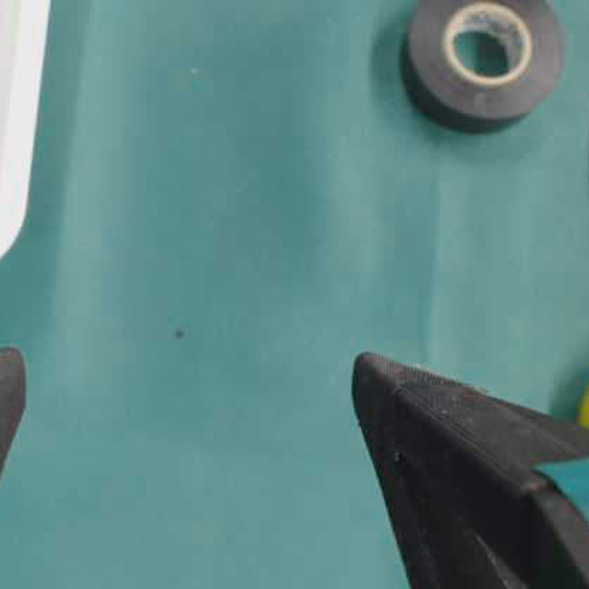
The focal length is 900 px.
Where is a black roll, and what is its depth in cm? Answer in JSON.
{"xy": [469, 102], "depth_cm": 37.5}
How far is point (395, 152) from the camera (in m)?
0.389
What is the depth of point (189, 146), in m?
0.387
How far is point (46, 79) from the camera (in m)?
0.389
